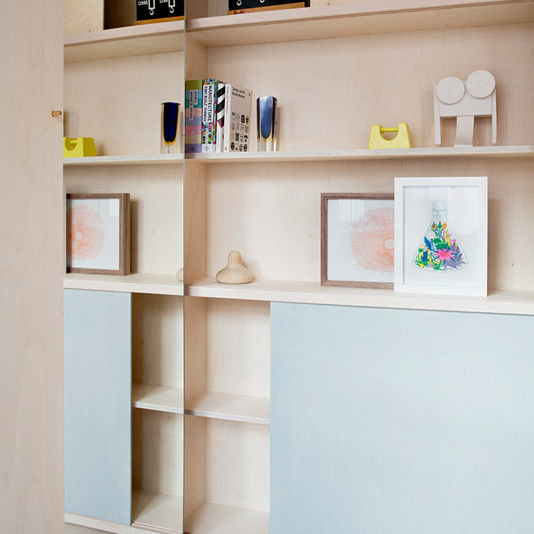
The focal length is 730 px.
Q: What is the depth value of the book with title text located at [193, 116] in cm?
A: 239
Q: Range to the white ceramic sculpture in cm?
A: 223
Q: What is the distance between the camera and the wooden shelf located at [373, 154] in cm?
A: 218
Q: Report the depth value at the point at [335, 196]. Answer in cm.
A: 238
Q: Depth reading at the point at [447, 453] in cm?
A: 211
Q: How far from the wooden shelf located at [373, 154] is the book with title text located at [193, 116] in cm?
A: 62
